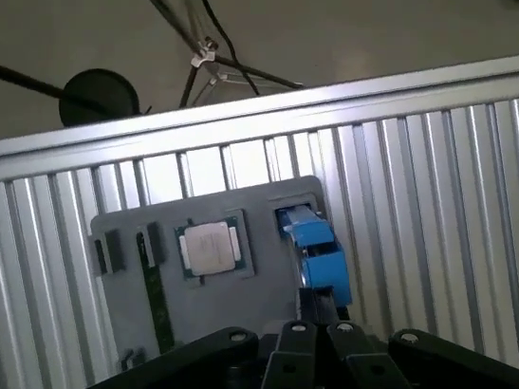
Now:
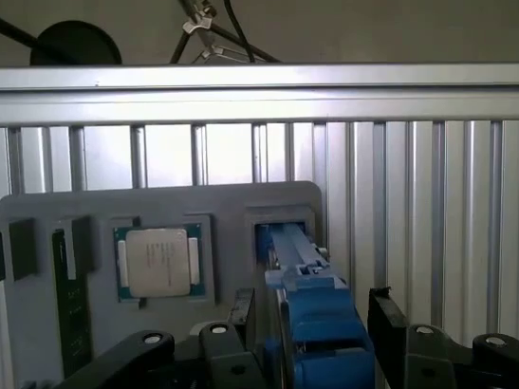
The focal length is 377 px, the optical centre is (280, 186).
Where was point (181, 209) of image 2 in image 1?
[220, 208]
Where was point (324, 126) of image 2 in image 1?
[316, 133]
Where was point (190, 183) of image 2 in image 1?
[224, 188]
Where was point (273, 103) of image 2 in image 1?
[276, 122]
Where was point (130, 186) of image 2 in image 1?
[181, 197]
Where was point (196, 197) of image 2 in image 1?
[230, 198]
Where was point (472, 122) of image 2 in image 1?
[427, 114]
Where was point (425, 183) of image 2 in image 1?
[398, 164]
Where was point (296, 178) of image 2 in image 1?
[301, 174]
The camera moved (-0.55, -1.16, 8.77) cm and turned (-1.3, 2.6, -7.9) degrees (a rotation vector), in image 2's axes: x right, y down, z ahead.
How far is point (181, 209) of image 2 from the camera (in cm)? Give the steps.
In image 1: (220, 208)
Lens distortion: small
Without the rotation = (220, 208) rotated by (1.3, -2.6, 7.9) degrees = (201, 190)
Parallax in x = 201 - 181 = 20 px
Pixels from centre = 201 - 280 = -79 px
Depth = (focal length · move right - pixels from centre · move ahead) / parallax = (377 · (-0.55) - (-79) · 8.77) / 20 = (-207.35 - (-692.83)) / 20 = 485.48 / 20 = 24.3 cm
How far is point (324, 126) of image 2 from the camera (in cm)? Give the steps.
In image 1: (316, 133)
Lens distortion: small
Without the rotation = (316, 133) rotated by (1.3, -2.6, 7.9) degrees = (306, 129)
Parallax in x = 306 - 324 = -18 px
Pixels from centre = 306 - 280 = 26 px
Depth = (focal length · move right - pixels from centre · move ahead) / parallax = (377 · (-0.55) - 26 · 8.77) / (-18) = (-207.35 - 228.02) / (-18) = -435.37 / (-18) = 24.2 cm
